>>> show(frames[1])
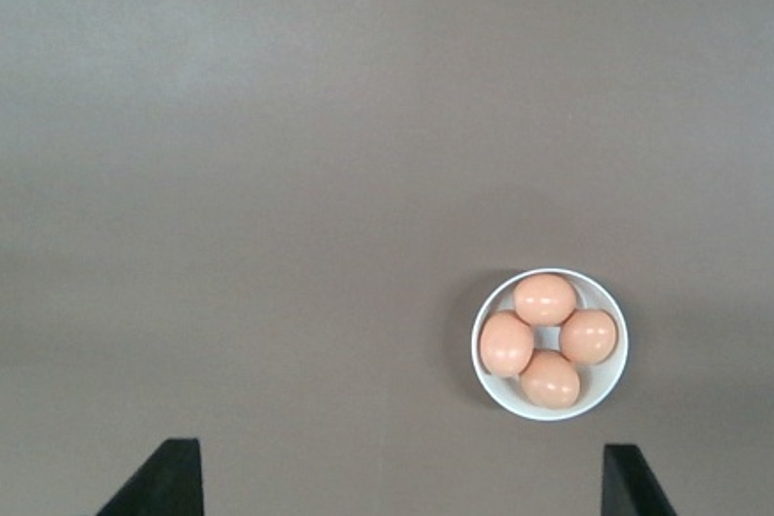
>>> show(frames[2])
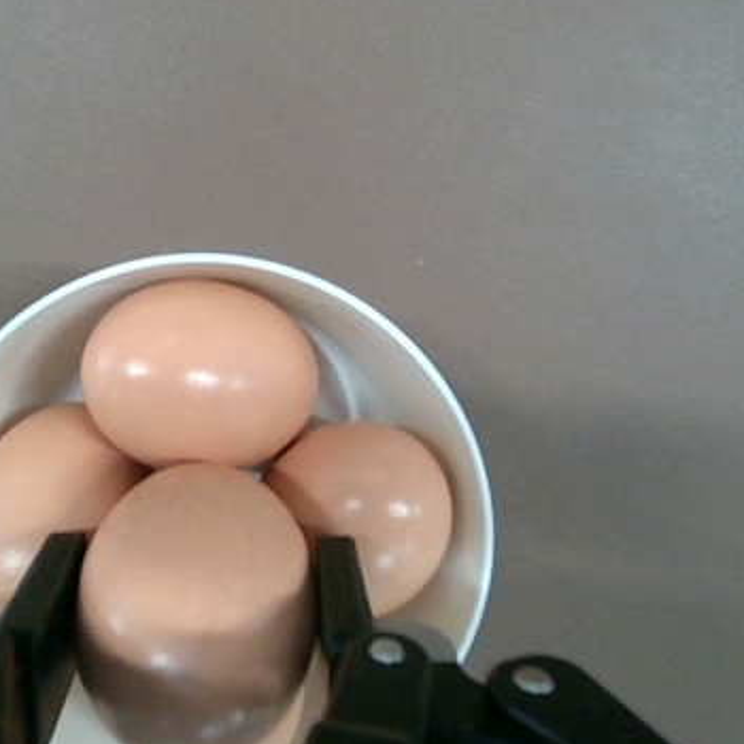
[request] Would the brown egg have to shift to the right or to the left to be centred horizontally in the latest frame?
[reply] Right
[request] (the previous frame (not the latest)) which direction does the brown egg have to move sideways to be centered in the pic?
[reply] Left
